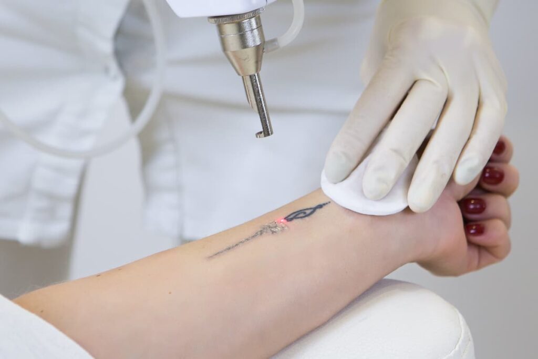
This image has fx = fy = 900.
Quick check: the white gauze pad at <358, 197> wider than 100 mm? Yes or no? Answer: No
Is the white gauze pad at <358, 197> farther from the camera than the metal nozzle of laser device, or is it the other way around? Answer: The white gauze pad
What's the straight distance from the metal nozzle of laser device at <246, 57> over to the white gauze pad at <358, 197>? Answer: 133 mm
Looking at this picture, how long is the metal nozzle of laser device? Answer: 67 mm
